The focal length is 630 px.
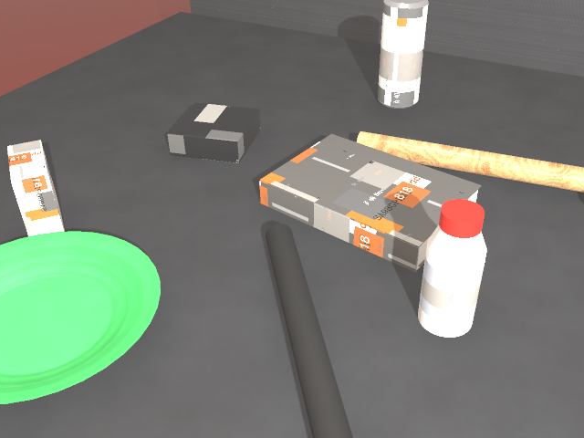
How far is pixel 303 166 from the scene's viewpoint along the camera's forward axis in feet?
2.12

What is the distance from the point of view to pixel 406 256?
548 millimetres

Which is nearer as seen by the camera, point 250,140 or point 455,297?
point 455,297

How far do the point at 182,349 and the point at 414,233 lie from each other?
0.22 m

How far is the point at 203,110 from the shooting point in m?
0.76

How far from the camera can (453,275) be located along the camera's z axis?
0.45 m

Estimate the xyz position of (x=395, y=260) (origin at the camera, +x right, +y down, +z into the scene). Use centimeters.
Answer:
(9.1, 3.7, 55.9)

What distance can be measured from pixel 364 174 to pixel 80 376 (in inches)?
12.99

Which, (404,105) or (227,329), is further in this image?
(404,105)

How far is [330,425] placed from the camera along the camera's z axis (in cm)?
39.3

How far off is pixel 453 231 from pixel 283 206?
22.0 cm

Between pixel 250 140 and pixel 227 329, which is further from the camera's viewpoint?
pixel 250 140

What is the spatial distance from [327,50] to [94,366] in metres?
0.69

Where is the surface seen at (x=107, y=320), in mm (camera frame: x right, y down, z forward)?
(-147, 81, 503)

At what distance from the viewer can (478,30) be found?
97.1 centimetres

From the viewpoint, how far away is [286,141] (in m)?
0.75

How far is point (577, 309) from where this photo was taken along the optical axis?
1.669 feet
